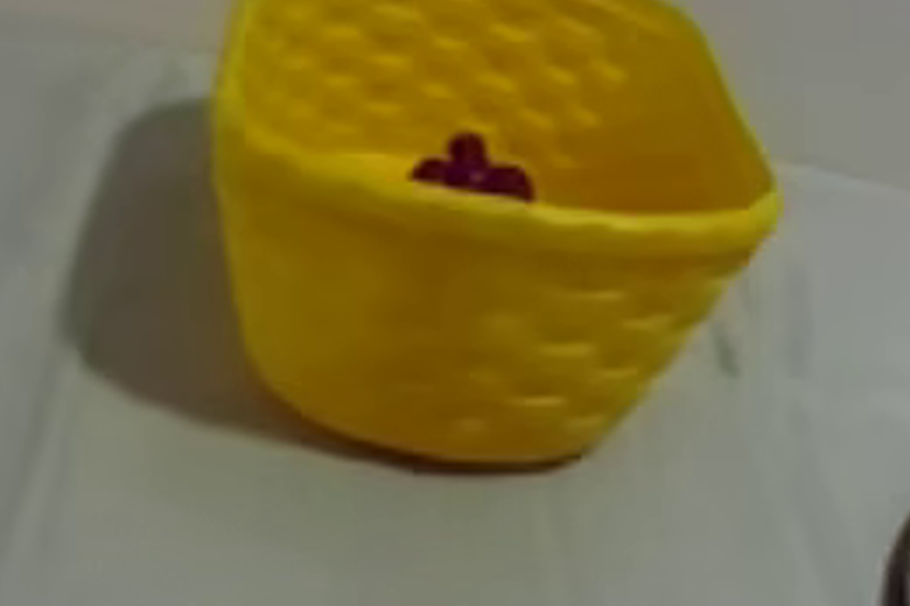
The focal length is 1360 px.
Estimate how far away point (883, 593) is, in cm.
46.8
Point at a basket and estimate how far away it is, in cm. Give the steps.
Location: (467, 324)
Endpoints: (214, 147), (740, 264)
Span in pixels = sqrt((740 - 214)^2 + (264 - 147)^2) = 539 px
Actual span ≈ 17.1 cm
Distance = focal length * actual span / span in pixels = 1360 * 17.1 / 539 = 43.1 cm
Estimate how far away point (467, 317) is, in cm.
41.7
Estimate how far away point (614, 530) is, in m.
0.47
